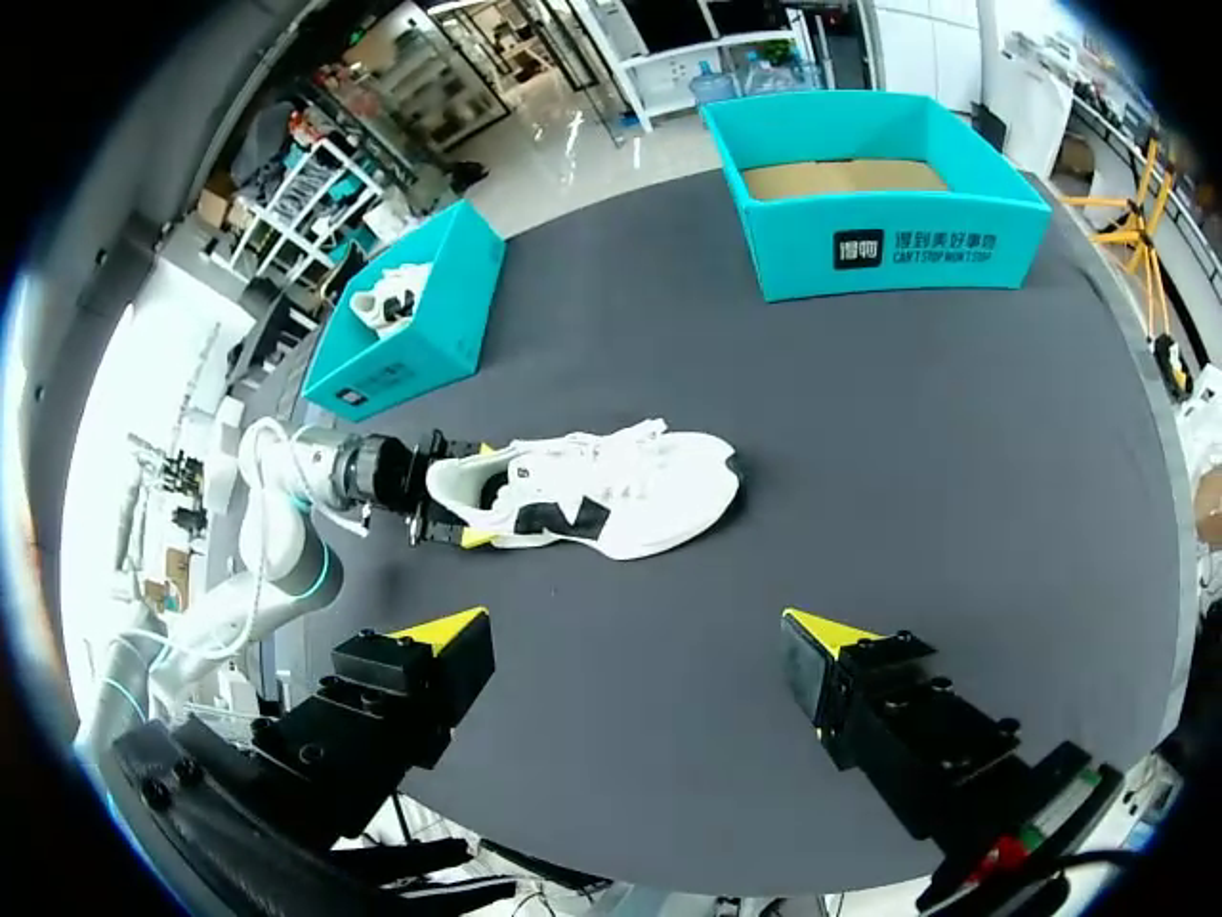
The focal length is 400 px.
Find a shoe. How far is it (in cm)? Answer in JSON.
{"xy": [634, 491], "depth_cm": 32.9}
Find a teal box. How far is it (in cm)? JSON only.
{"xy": [358, 377], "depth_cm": 51.8}
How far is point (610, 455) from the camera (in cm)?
32.1
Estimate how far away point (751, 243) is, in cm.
36.3
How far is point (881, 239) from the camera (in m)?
0.296
